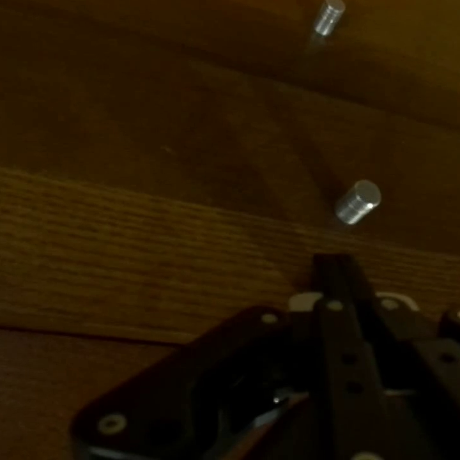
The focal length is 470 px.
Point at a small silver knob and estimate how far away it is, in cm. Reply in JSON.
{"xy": [357, 203], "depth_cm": 20.3}
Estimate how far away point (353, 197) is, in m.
0.20
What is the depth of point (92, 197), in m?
0.19
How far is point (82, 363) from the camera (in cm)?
16.1
